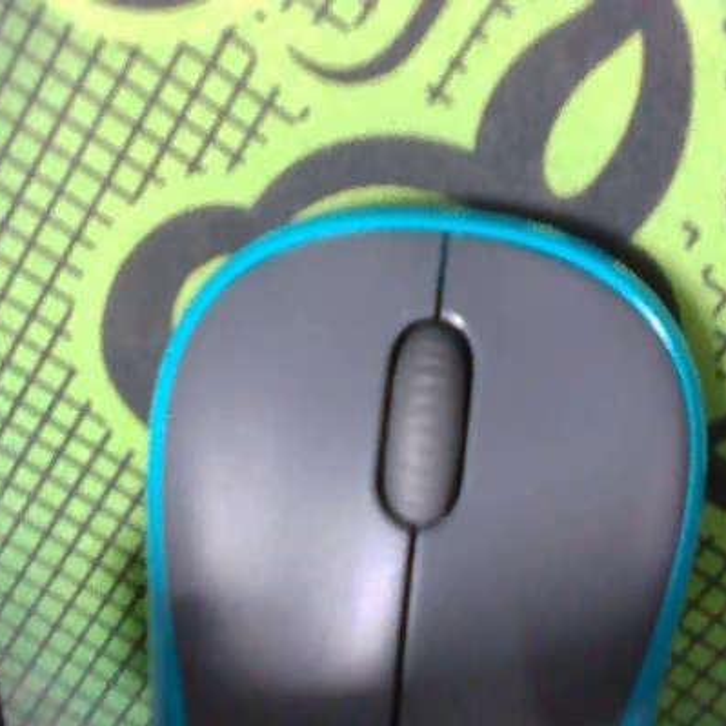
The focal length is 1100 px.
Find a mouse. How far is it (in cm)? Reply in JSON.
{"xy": [430, 432], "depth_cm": 10.4}
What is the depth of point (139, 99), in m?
0.121
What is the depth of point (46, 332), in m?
0.131
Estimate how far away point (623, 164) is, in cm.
12.0
